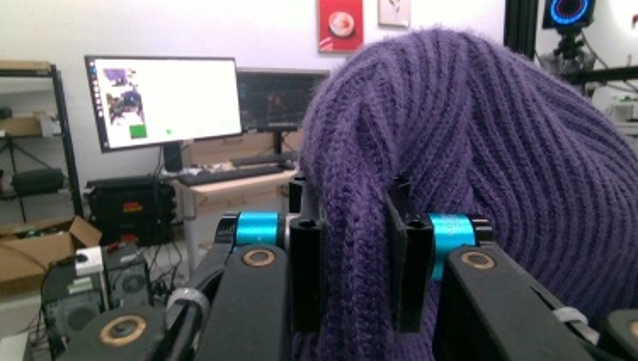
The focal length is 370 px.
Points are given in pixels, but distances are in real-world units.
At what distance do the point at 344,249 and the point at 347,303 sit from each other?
0.041 feet

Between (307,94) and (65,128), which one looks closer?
(307,94)

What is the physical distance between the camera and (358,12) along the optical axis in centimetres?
349.5

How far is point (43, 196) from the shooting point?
2483 millimetres

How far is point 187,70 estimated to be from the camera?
5.125 feet

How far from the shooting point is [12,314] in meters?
1.73

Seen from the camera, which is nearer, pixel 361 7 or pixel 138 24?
pixel 138 24

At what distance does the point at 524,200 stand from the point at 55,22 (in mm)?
3098

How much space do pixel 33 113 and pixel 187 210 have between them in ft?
5.40

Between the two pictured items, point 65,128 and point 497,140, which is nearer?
point 497,140

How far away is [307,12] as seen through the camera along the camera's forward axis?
3.24 meters

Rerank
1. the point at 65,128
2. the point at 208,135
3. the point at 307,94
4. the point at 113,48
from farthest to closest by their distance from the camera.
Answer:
the point at 113,48 → the point at 65,128 → the point at 307,94 → the point at 208,135

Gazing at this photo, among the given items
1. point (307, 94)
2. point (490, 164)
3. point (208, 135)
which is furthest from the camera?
point (307, 94)

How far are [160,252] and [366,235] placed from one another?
2.61m

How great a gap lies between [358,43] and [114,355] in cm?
375.9

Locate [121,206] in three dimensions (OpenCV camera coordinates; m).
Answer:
(-1.327, 0.177, 2.428)

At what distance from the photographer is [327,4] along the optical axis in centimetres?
333.1

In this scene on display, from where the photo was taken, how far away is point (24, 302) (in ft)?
6.08

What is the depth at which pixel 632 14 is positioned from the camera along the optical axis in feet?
17.66

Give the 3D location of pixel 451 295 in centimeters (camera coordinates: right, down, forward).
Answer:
(2.5, 2.2, 7.0)

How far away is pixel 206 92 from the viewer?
1.62 meters

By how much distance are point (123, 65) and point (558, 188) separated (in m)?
1.60

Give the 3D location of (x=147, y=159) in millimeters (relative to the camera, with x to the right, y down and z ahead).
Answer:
(-1311, -163, 2767)
